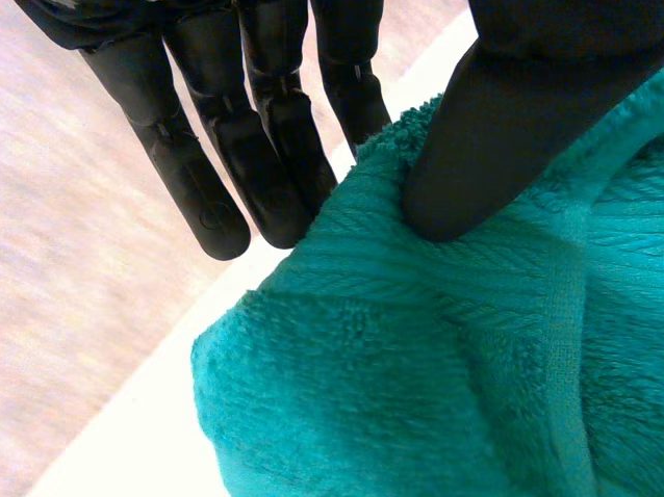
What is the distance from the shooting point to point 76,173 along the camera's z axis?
532 millimetres

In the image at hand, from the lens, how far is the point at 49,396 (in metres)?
0.522

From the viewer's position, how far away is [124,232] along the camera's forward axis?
1.837 feet

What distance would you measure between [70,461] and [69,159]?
0.390 meters

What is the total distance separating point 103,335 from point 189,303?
0.119 meters

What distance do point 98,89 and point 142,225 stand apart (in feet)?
0.614

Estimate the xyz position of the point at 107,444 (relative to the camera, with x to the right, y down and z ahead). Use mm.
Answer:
(-256, 224, 460)

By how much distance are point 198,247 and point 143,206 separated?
0.095 metres

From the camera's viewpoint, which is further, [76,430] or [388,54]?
[388,54]

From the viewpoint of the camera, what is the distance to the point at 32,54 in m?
0.509

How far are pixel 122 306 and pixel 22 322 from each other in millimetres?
113

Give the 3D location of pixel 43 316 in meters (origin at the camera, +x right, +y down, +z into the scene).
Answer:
(-0.369, 0.087, 0.518)

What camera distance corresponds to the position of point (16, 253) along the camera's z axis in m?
0.504

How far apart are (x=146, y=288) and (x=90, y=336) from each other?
93 mm

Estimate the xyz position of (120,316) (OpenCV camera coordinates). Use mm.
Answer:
(-291, 94, 559)

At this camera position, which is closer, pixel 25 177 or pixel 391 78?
pixel 25 177

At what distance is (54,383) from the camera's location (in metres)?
0.525

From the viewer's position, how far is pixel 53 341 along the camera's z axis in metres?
0.524

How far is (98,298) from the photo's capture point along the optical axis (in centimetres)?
54.7

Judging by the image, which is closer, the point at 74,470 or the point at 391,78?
the point at 74,470

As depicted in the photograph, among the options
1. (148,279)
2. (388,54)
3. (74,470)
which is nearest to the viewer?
(74,470)

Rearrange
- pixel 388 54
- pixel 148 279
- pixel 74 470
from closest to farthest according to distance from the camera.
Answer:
pixel 74 470, pixel 148 279, pixel 388 54

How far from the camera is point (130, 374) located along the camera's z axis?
0.566 m
